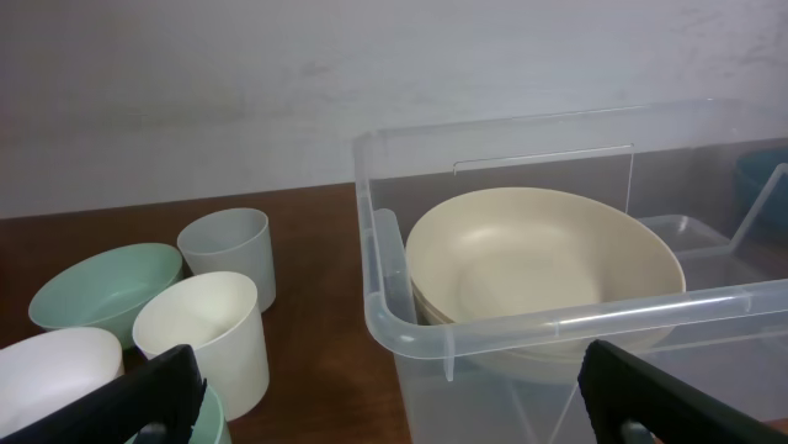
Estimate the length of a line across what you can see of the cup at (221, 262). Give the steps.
Real size ≈ 6.5 cm
Edges: (190, 266), (270, 257)
Apparent size = √((270 - 190)² + (266 - 257)²) = 81 px
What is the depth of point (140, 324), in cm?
24.8
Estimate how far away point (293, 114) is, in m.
0.562
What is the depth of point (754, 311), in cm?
15.7
